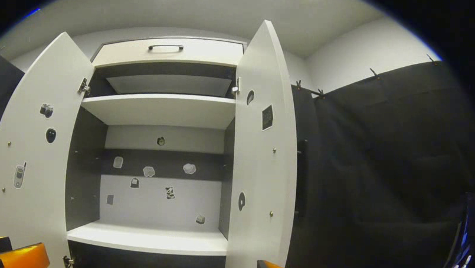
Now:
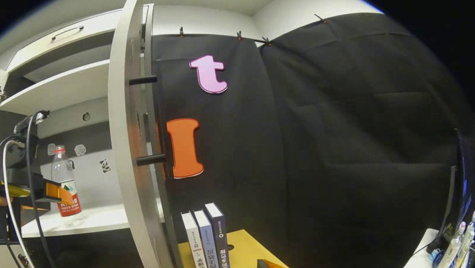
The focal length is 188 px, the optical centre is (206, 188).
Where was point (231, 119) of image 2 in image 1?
hidden
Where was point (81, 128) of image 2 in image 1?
[153, 150]
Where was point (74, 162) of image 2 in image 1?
[139, 182]
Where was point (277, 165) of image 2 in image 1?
[313, 216]
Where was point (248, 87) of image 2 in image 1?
[302, 142]
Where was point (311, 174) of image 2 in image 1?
[341, 228]
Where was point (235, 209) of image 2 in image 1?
hidden
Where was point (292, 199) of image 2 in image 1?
[319, 249]
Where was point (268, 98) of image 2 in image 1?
[316, 154]
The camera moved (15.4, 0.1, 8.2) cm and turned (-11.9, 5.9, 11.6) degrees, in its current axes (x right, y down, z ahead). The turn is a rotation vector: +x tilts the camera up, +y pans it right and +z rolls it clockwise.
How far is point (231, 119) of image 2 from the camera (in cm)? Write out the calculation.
Same point in image 1: hidden, so can't triangulate
Depth by eye: about 90.9 cm
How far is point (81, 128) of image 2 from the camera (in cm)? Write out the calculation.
Same point in image 1: (153, 150)
Lens distortion: too large to triangulate
Depth by eye: about 58.1 cm
